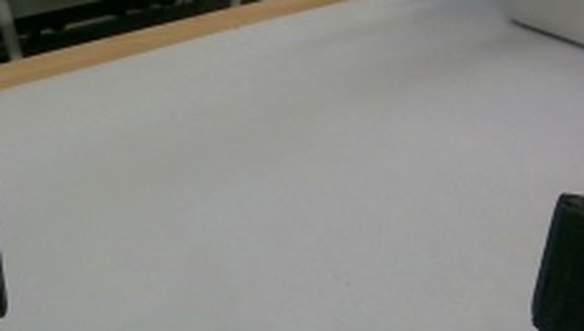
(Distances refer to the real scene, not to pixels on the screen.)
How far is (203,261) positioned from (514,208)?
0.479 feet

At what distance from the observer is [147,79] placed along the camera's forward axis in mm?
372

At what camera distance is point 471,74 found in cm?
38.6

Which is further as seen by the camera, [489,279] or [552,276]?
[489,279]

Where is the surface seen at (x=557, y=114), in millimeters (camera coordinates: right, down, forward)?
(152, -29, 343)

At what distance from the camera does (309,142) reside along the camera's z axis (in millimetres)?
310

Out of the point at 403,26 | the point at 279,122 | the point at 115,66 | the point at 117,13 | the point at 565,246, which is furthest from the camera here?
the point at 117,13

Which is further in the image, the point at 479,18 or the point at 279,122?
the point at 479,18

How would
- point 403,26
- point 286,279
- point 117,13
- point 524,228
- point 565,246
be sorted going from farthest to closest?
point 117,13, point 403,26, point 524,228, point 286,279, point 565,246

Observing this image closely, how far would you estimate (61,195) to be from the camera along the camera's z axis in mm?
263

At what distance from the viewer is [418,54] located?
1.349 ft

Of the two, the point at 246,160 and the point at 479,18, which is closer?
the point at 246,160

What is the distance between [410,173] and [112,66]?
0.744 ft

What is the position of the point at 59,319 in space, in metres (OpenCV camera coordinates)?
(-0.090, 0.060, 0.199)

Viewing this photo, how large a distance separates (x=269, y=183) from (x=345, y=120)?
77 mm

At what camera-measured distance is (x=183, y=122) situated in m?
0.324

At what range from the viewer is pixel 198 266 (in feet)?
0.745

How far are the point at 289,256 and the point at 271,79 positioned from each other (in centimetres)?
17.1

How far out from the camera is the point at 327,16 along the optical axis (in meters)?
0.476

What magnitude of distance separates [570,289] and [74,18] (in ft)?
7.127

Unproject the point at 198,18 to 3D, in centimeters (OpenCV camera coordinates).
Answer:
(-9.1, -14.1, 52.5)

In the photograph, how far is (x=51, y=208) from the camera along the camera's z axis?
25.4 cm

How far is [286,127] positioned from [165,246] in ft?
0.383
